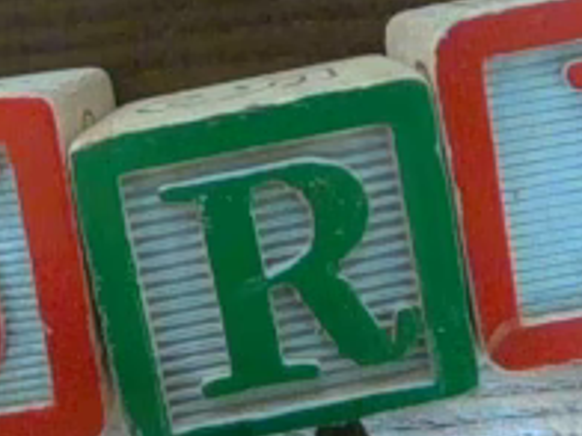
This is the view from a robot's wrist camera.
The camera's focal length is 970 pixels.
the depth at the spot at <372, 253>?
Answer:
Approx. 79 mm.
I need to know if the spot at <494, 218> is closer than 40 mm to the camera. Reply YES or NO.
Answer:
NO.
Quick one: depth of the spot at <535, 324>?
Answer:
Approx. 81 mm.
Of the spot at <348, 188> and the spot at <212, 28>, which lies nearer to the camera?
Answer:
The spot at <348, 188>.
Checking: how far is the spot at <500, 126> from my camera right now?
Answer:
Approx. 77 mm.
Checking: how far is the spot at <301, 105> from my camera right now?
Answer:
Approx. 76 mm.
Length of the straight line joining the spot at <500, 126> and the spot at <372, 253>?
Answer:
Approx. 15 mm.
